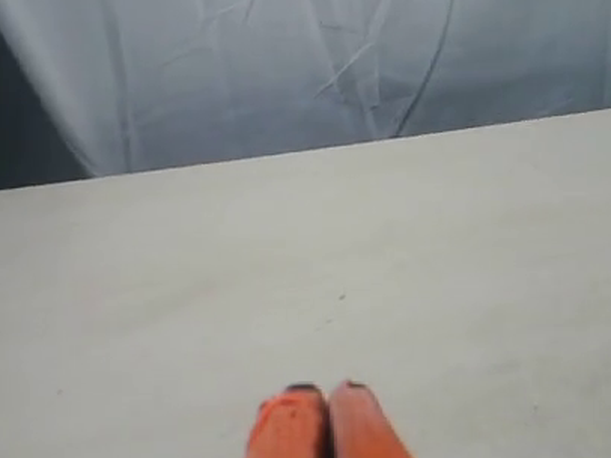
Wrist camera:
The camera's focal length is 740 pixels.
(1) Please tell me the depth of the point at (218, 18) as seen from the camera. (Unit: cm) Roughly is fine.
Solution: 74
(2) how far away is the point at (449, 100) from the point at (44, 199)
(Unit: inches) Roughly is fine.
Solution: 17
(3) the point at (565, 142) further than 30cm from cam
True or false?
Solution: True.
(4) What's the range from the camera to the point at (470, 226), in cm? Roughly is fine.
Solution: 57
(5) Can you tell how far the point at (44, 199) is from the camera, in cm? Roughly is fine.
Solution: 67
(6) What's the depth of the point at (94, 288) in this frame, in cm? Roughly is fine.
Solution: 54
